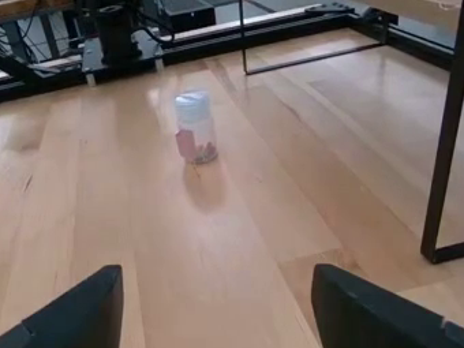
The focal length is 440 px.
Q: Shift needed to aim at the black shelf leg near (456, 115), excluding any forward motion in centimetres? Tell me briefly.
A: 12.4 centimetres to the right and 2.3 centimetres up, roughly.
Q: The black shelf leg near (456, 115): how far in front of the fingers, along the direction the hand points in centimetres? Tell me briefly.
A: Roughly 12.3 centimetres ahead of the tips.
